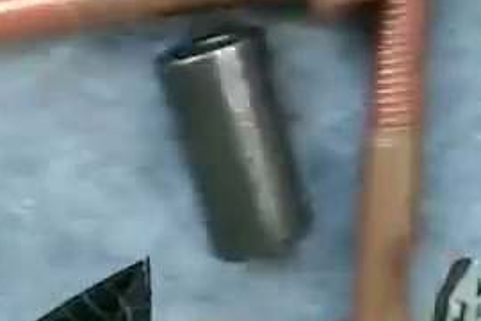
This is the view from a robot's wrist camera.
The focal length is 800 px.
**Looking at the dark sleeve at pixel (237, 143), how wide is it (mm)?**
It's about 16 mm across.

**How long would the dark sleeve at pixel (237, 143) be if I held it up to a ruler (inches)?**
I'd guess 1.4 in.

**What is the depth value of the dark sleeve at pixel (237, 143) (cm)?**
About 11.8 cm.

